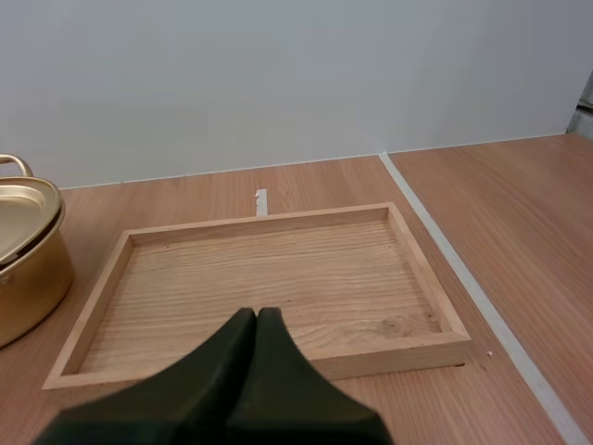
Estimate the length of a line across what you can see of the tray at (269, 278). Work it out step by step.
True size ~ 26.0 cm
Edge pixels: (76, 321), (439, 283)
Apparent size = sqrt((439 - 76)**2 + (321 - 283)**2) = 365 px
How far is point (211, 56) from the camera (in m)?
0.39
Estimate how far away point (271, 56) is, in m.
0.39
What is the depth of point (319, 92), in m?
0.42
